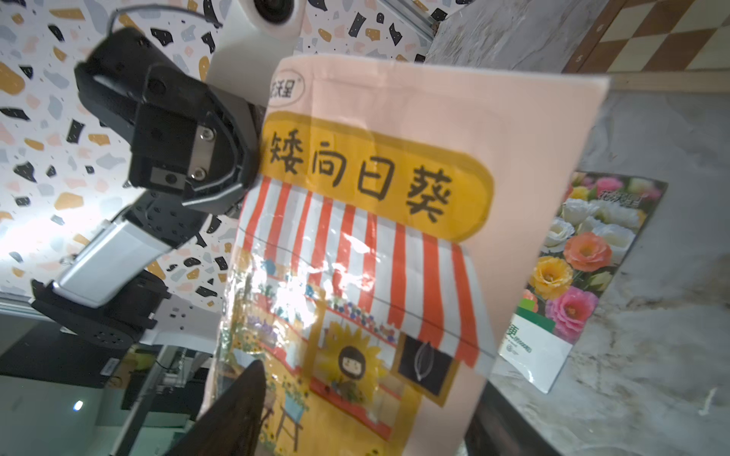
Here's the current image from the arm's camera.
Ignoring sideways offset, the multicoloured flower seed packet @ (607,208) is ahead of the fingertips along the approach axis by 0.132 metres.
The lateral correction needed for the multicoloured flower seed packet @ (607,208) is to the right.
